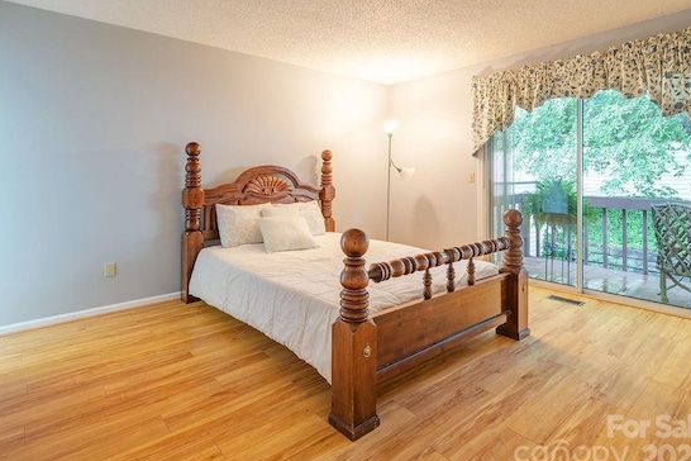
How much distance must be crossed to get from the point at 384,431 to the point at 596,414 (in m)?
1.05

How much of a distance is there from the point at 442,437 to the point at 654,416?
1081 millimetres

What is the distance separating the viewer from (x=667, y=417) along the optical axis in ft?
6.35

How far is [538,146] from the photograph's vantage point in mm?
4034

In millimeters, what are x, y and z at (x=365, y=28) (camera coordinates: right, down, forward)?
(164, -1722, 3241)

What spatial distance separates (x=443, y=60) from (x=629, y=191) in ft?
7.19

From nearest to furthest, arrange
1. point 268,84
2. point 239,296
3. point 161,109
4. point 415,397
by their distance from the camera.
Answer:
1. point 415,397
2. point 239,296
3. point 161,109
4. point 268,84

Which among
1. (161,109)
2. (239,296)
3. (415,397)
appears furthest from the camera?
(161,109)

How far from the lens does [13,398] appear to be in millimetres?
2016

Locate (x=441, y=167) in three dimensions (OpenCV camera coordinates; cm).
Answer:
(117, -78, 477)

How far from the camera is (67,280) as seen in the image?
3055 mm

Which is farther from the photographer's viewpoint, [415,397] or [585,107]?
[585,107]

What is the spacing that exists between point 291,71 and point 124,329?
3.05m

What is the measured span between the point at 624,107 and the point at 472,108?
1.38 metres

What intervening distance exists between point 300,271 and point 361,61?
2.62 metres

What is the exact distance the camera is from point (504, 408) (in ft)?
6.51

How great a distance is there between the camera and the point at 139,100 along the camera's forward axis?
3.28 meters

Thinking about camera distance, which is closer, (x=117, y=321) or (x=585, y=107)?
(x=117, y=321)

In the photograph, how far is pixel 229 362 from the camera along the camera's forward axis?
2452mm

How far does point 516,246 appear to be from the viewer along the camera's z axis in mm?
2812

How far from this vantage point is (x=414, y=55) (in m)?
3.94

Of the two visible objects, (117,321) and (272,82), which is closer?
(117,321)

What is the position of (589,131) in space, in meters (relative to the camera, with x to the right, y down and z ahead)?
(2.30, -0.95, 3.71)
